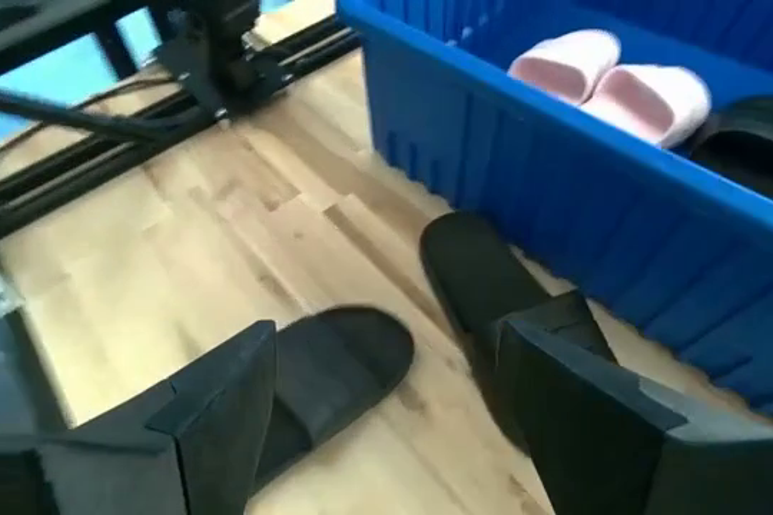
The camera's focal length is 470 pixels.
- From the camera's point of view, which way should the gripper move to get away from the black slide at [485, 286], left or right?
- left
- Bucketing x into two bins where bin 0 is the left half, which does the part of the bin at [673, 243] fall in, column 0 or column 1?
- column 1
